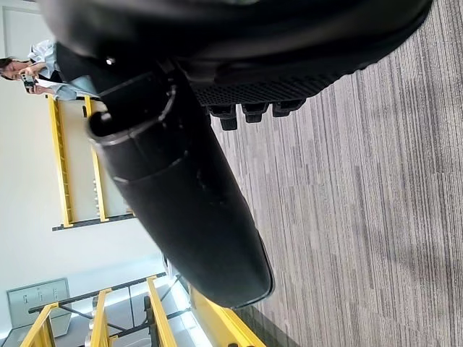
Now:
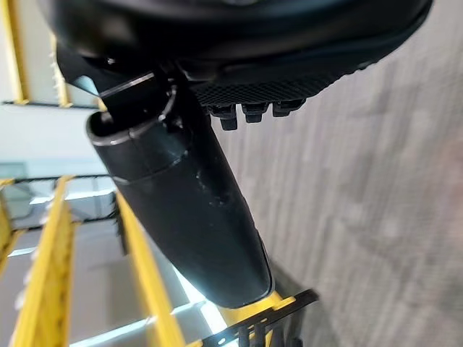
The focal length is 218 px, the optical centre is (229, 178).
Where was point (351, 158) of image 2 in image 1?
[355, 246]
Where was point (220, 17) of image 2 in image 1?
on the gripper
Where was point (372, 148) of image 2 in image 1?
[369, 236]
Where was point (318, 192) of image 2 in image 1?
[339, 280]
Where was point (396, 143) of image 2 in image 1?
[386, 231]
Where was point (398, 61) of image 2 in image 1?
[361, 167]
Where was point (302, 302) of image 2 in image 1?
out of view
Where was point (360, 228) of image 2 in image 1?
[388, 316]
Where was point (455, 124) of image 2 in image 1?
[426, 213]
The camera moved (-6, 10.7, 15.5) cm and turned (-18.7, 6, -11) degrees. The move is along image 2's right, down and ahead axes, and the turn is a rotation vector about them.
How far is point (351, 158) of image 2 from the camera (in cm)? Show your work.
In image 1: (355, 246)
Lens distortion: small
With the camera's turn undone = (355, 246) rotated by (18.7, -6, 11) degrees = (313, 190)
Parallax in x = 313 − 351 = -38 px
Pixels from centre = 313 − 229 = 84 px
Depth = (focal length × move right − pixels from centre × move ahead) / parallax = (218 × (-6) − 84 × 15.5) / (-38) = (-1308 − 1302) / (-38) = -2610 / (-38) = 68.7 cm
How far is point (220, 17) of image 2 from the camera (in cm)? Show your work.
In image 1: it moves with the camera, so can't triangulate
Estimated depth ≈ 4.6 cm
